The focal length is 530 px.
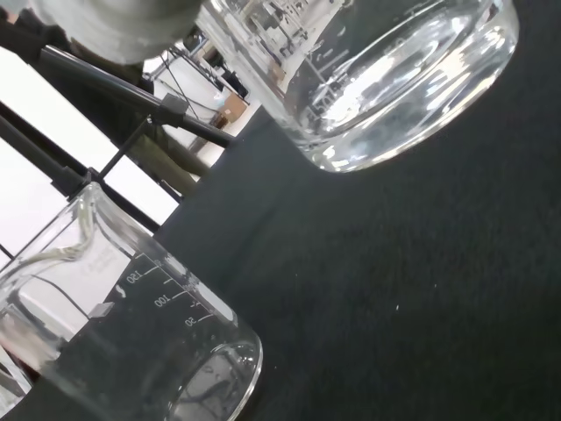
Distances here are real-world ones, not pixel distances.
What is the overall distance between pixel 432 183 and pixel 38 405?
0.325 meters

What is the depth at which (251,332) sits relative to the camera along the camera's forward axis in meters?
0.229

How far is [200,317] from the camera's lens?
0.210 meters

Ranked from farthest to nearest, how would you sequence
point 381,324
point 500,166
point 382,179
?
point 382,179 → point 500,166 → point 381,324

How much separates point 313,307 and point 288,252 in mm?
64

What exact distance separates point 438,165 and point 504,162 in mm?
37

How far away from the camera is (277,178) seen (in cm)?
40.1

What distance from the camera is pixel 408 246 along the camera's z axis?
211 mm

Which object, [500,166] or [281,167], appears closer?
[500,166]

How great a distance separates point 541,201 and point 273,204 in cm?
20.7

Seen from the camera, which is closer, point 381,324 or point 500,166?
point 381,324

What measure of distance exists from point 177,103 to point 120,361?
49.3cm

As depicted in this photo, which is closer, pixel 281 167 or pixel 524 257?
pixel 524 257

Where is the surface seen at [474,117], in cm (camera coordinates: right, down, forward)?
(9.0, -4.4, 25.3)

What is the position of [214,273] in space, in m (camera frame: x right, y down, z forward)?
(-0.044, 0.040, 0.343)

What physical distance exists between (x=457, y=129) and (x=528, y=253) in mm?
107

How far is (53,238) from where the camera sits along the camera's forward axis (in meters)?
0.177

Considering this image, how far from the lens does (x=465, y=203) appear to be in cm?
20.6

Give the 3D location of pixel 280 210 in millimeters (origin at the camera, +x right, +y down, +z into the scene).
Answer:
(-1, -1, 346)

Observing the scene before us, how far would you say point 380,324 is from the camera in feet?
0.614

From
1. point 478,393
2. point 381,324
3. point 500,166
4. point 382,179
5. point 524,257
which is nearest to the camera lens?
point 478,393

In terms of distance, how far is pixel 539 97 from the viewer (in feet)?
0.740

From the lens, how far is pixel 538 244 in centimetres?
16.4
